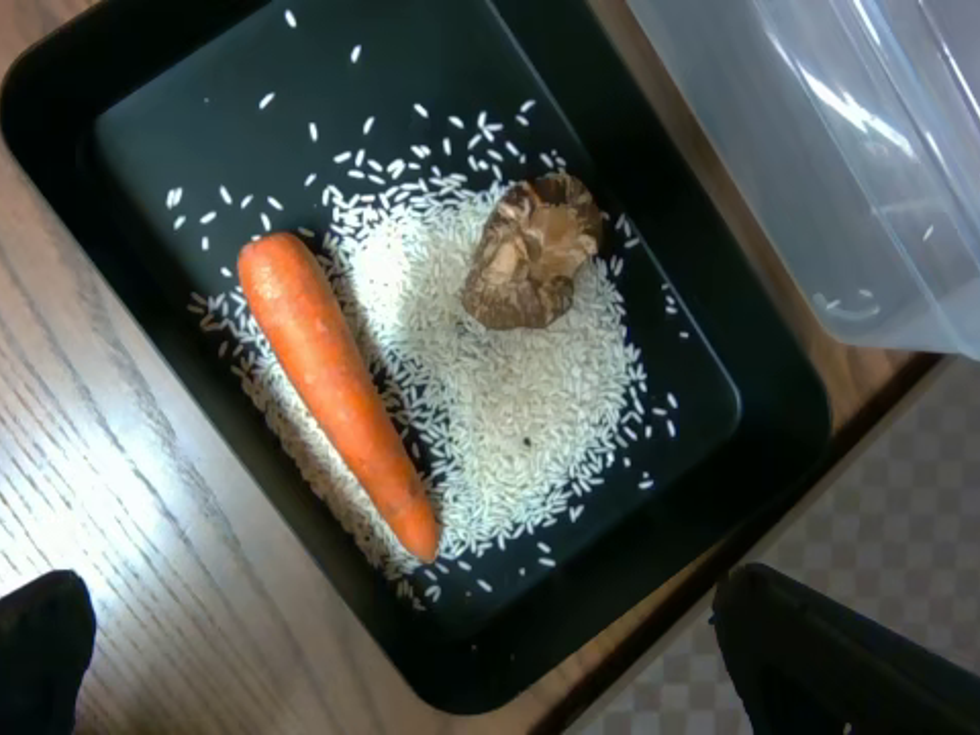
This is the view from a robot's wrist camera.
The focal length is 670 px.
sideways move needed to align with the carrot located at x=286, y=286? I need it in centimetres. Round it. Left: 4 cm
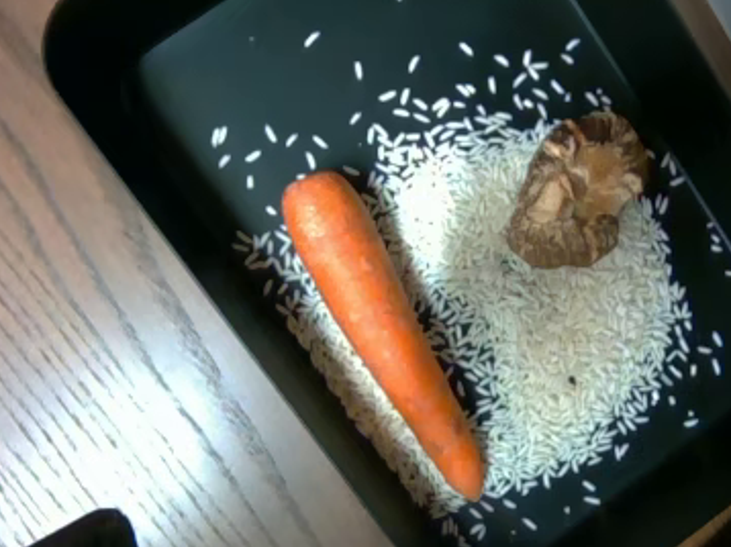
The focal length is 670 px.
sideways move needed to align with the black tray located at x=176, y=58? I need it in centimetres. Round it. Left: 10 cm
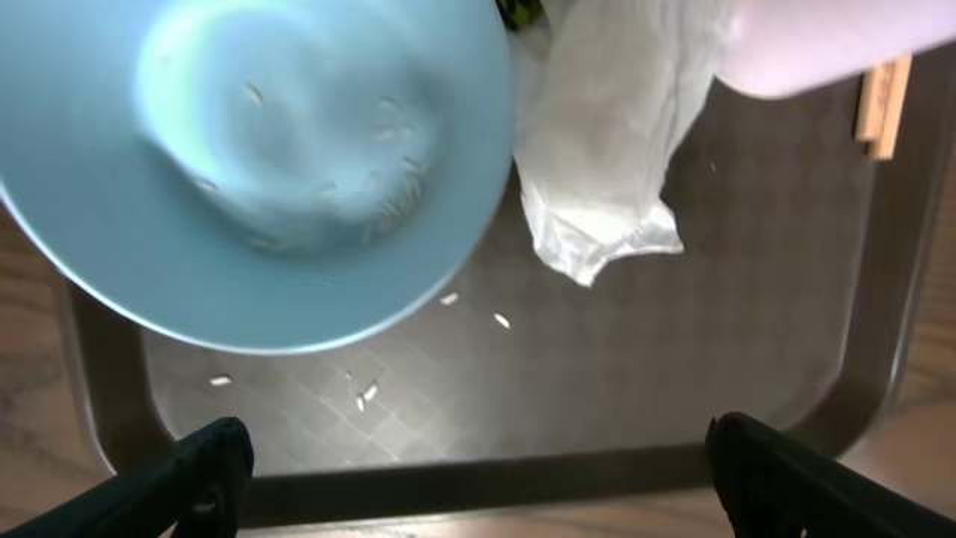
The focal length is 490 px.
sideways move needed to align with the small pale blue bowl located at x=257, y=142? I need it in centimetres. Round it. Left: 7 cm
